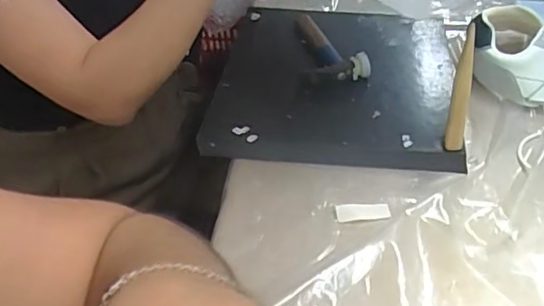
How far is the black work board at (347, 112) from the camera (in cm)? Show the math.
Edges: (196, 140), (467, 158)
Physical span ≈ 35.6 cm
Apparent span = sqrt((467 - 196)^2 + (158 - 140)^2) = 272 px
Focal length ≈ 560 px
Distance from the camera = focal length * physical span / apparent span = 560 * 35.6 / 272 = 73.3 cm
